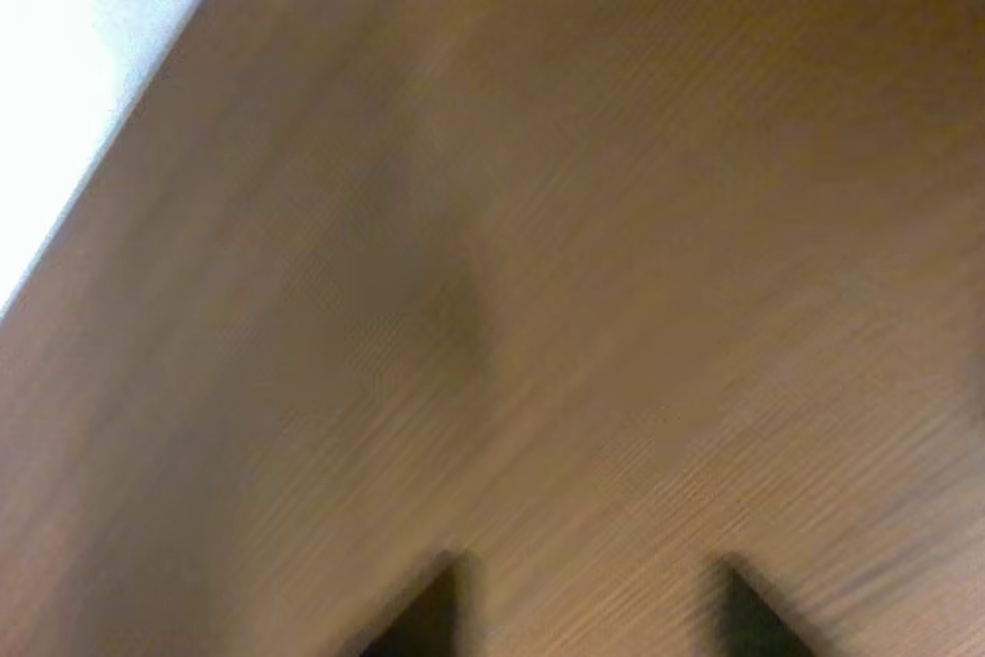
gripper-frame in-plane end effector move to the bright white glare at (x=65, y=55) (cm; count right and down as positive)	-26.3, -7.4
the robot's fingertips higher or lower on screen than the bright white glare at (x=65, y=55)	lower
